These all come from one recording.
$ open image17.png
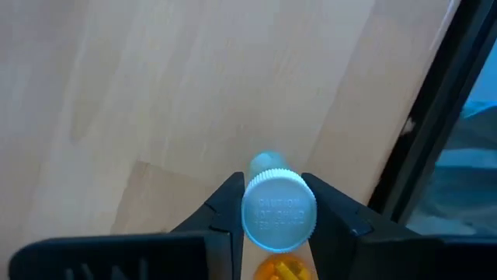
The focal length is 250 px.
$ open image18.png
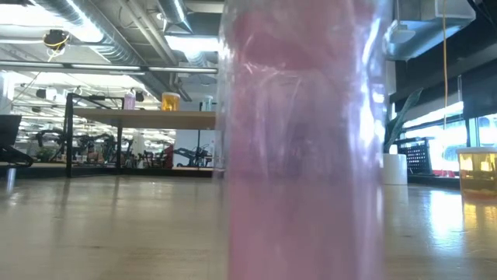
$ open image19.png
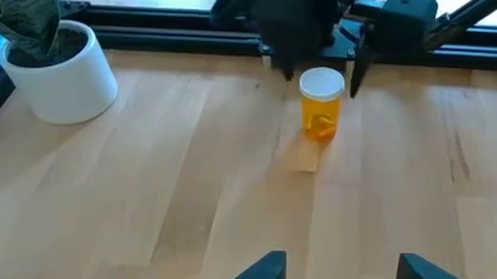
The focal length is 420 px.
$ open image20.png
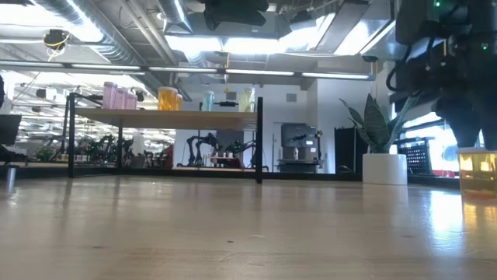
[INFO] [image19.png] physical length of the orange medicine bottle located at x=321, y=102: 78 millimeters
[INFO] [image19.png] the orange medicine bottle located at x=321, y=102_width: 40 millimeters
